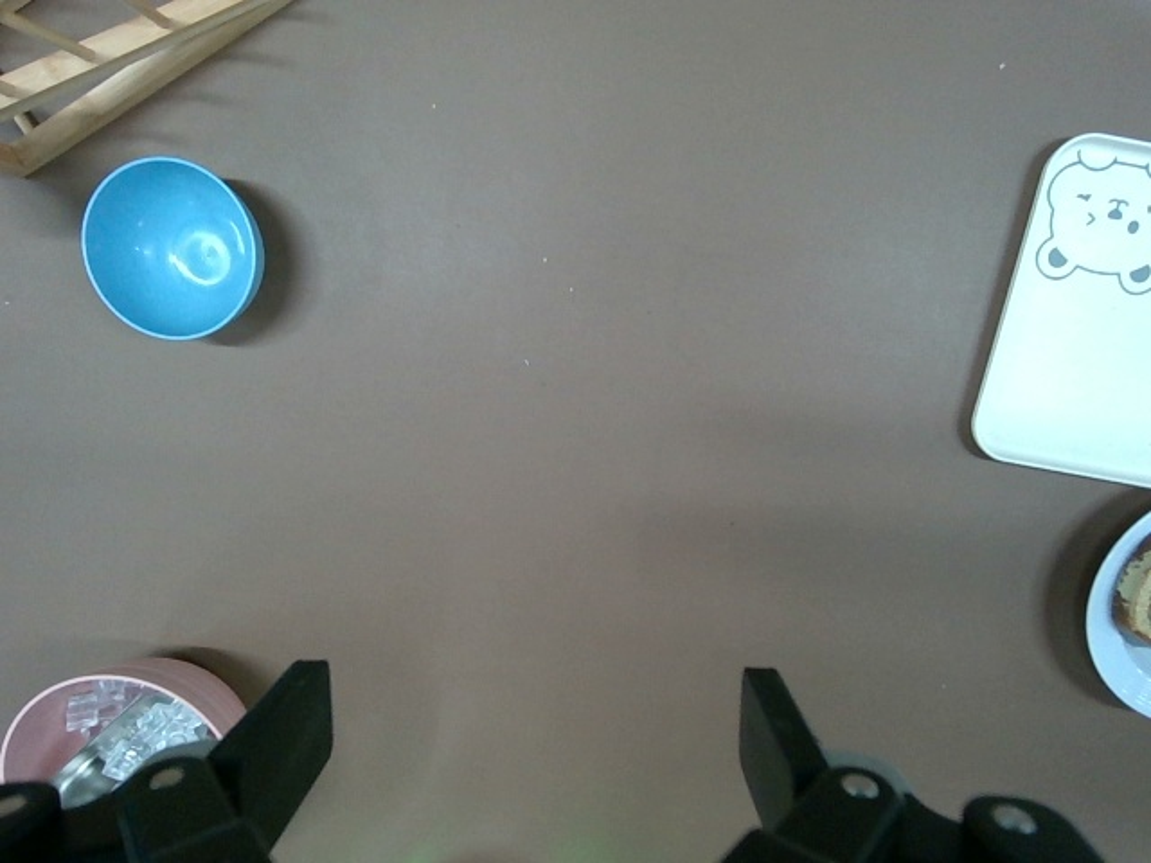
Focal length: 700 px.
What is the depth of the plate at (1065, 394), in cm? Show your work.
True span: about 26.7 cm
Edge pixels: (1061, 146), (1061, 471)
Span in the image = 471 - 146 = 325 px
Depth = focal length * true span / span in the image = 700 * 26.7 / 325 = 57.5 cm
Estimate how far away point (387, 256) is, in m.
0.577
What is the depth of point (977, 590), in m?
0.618
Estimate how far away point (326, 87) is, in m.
0.555
